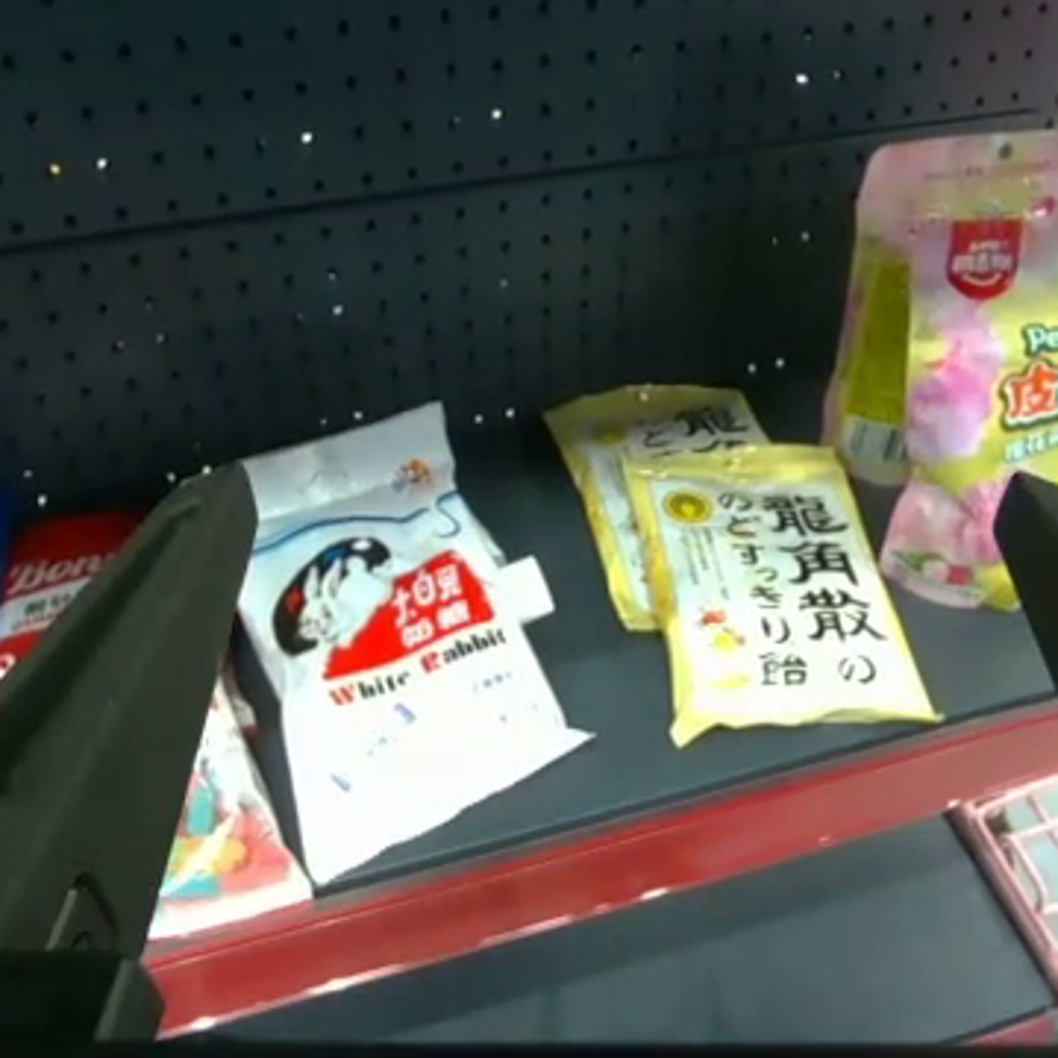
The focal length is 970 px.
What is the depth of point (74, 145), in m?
0.46
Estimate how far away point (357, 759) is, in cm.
44.2
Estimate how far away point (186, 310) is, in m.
0.53
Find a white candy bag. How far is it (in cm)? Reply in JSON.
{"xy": [421, 709], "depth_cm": 45.5}
